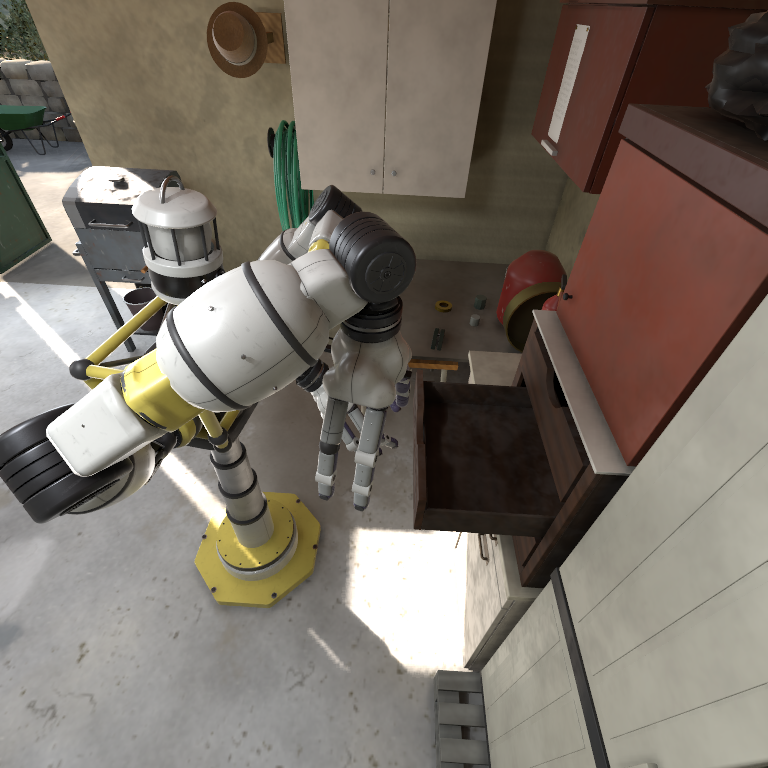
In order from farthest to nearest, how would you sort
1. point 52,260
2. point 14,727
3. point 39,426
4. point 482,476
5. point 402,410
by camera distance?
point 52,260, point 402,410, point 14,727, point 482,476, point 39,426

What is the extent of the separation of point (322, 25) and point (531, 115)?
3.597ft

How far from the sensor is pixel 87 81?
2538 mm

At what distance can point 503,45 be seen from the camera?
1.91m

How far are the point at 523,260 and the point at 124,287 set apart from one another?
11.745ft

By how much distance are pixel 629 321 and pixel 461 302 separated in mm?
1535

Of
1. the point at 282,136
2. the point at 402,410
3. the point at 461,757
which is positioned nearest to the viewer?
the point at 461,757

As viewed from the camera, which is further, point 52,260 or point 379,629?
point 52,260

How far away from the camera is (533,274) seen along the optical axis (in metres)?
1.82

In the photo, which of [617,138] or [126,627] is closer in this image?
[617,138]

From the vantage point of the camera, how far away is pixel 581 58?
128.1cm

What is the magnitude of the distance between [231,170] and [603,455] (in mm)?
3002

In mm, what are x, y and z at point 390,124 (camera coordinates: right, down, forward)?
(29, -1144, 1822)

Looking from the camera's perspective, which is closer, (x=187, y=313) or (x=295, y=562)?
(x=187, y=313)

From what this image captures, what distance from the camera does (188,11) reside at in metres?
2.29

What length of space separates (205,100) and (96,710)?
10.397 feet

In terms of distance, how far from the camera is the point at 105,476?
0.51 meters

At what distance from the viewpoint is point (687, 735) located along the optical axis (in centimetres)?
53.3

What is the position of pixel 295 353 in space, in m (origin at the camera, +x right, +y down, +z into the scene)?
(-0.097, -0.034, 0.454)

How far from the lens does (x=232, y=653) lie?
1.72m

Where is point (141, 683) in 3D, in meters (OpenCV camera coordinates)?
(-0.960, 1.185, 1.636)

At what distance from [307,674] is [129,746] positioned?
0.65 meters

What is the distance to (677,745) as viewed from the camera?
1.801ft
